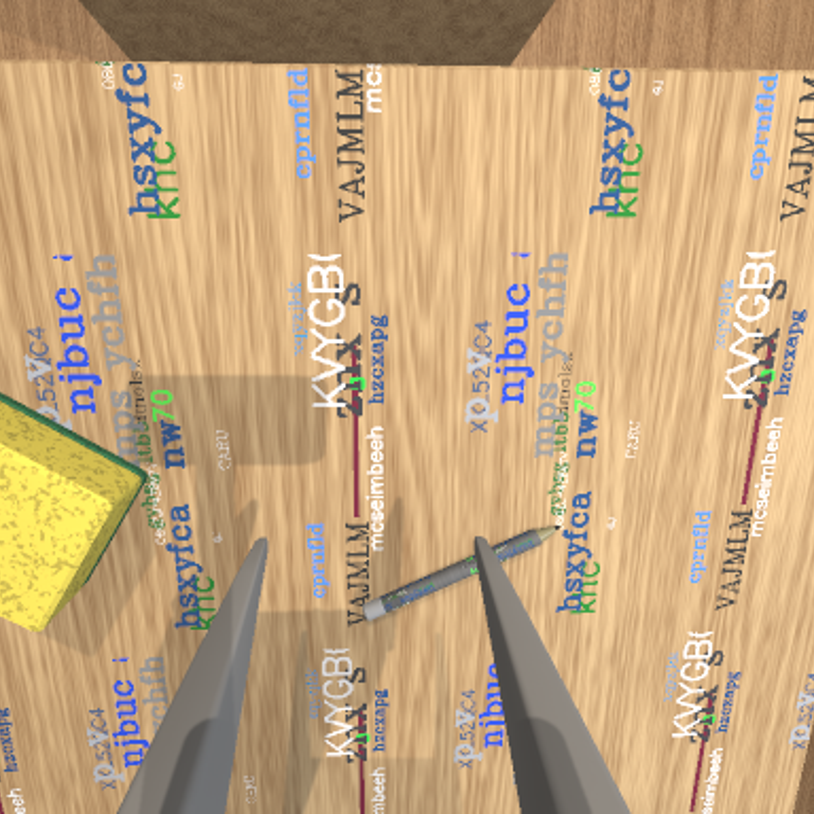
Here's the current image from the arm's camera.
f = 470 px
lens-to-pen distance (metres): 0.23
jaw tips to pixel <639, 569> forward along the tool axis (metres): 0.06
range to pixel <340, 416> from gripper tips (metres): 0.09
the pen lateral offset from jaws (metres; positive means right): +0.04
